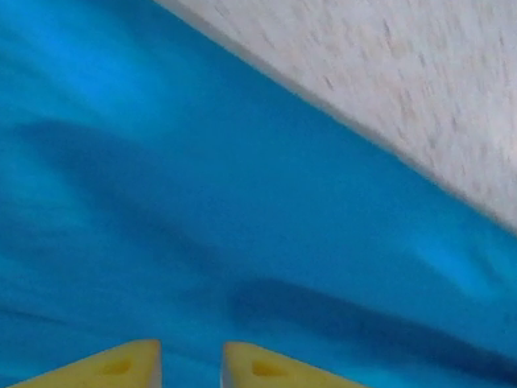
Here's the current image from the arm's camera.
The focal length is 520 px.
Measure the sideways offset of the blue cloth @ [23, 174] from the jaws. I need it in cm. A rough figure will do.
left by 5

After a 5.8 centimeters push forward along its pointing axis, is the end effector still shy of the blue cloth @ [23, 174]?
Yep.

